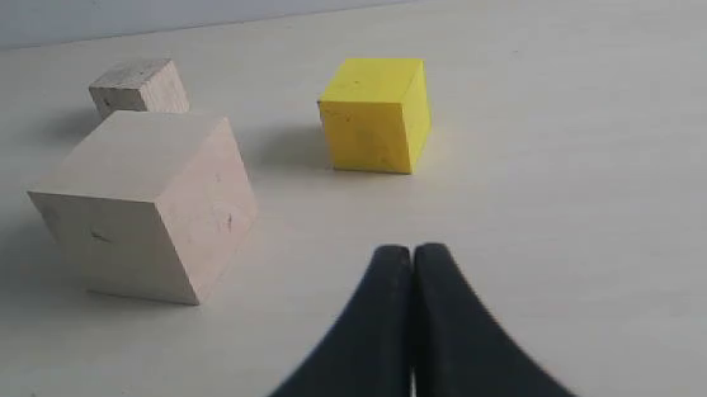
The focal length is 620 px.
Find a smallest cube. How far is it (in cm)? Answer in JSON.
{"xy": [142, 85], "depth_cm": 49.3}
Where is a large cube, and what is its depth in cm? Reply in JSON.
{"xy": [147, 206], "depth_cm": 32.0}
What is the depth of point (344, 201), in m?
0.421
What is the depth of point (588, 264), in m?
0.349
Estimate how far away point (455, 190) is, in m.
0.415
